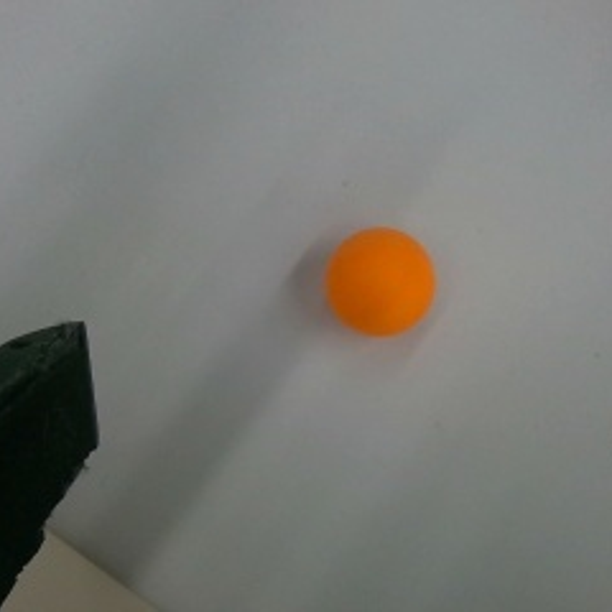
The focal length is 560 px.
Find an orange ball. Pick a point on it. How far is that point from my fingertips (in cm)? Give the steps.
Where the fingertips would meet: pixel (358, 343), depth ≈ 11.4 cm
Orange ball: pixel (381, 271), depth ≈ 19.3 cm
Ahead = object depth − fingertip depth = 19.3 − 11.4 = 7.9 cm
Right of the fingertips ≈ 1.5 cm
Down from the fingertips ≈ -2.0 cm
Straight-line distance = √(ahead² + right² + down²) = √(7.9² + 1.5² + (-2.0)²) = 8.3 cm
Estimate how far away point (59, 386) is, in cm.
7.9
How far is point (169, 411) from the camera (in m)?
0.224
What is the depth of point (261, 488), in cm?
22.1
